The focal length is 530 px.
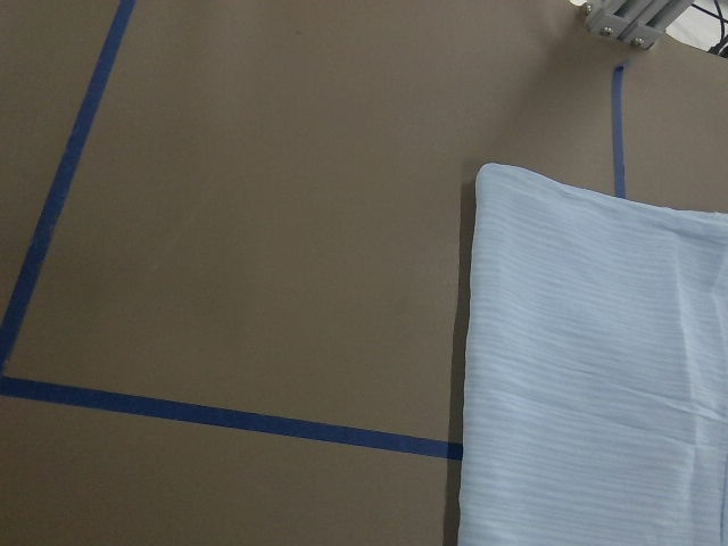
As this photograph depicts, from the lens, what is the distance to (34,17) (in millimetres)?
351

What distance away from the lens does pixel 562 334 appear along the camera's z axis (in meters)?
0.375

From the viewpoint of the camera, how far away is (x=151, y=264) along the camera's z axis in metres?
0.320

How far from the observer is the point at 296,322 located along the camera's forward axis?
1.087ft

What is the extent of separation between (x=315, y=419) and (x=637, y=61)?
0.425 meters

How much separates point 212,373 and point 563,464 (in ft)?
0.755

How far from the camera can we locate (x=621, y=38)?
47.1cm

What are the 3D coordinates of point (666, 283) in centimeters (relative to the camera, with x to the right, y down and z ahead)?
(23.4, 0.6, 41.1)

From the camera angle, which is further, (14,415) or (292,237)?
(292,237)

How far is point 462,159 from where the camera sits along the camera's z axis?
0.400 metres

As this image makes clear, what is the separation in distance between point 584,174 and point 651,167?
0.224ft

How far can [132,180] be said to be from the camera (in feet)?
1.096

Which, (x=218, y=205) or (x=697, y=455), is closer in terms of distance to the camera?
(x=218, y=205)

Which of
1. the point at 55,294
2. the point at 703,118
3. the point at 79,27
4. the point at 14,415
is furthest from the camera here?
the point at 703,118

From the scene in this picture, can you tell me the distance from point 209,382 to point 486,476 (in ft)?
0.583

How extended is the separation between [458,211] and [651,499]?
0.766ft

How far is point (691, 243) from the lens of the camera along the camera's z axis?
42.8 centimetres

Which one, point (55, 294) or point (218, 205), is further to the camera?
point (218, 205)

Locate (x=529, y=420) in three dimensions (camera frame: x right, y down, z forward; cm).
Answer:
(10.7, 9.4, 34.6)

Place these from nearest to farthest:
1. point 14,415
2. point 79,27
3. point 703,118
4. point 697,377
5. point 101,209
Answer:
point 14,415 < point 101,209 < point 79,27 < point 697,377 < point 703,118

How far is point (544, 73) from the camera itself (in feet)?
1.467

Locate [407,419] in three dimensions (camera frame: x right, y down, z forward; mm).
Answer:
(27, 89, 329)

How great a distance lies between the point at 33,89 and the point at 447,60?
29.7 centimetres
